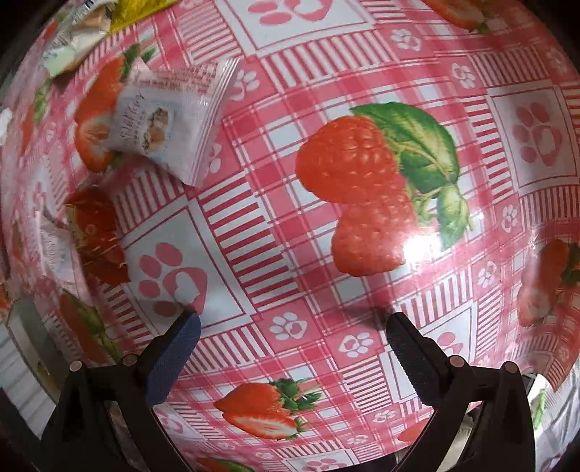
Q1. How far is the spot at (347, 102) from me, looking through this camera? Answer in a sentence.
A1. The estimated depth of the spot at (347, 102) from the camera is 9.0 cm.

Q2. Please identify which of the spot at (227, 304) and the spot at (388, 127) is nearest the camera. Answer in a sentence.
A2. The nearer to the camera, of the spot at (227, 304) and the spot at (388, 127), is the spot at (388, 127).

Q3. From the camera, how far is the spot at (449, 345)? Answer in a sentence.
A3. The distance from the camera to the spot at (449, 345) is 12.9 cm.

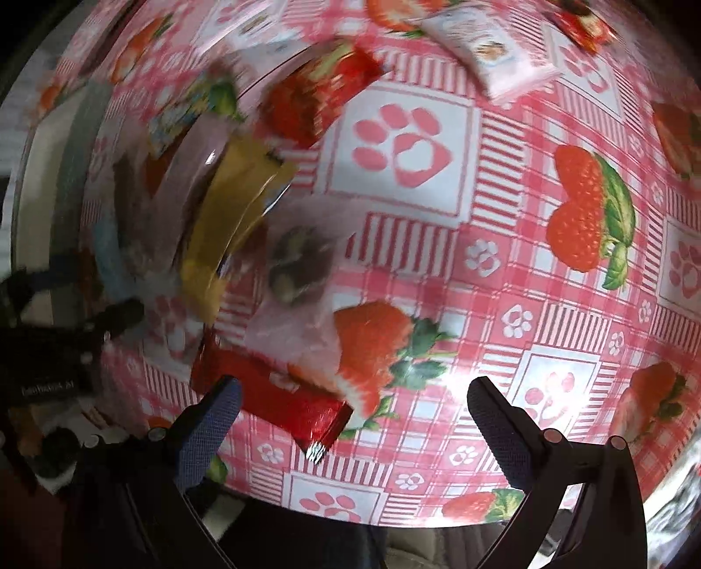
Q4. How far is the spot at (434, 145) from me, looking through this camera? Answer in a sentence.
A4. The estimated depth of the spot at (434, 145) from the camera is 12.8 cm.

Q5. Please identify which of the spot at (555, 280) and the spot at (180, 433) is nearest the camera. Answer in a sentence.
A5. The nearer to the camera, of the spot at (555, 280) and the spot at (180, 433), is the spot at (180, 433).

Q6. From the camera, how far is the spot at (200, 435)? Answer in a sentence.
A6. The distance from the camera to the spot at (200, 435) is 8.3 cm.

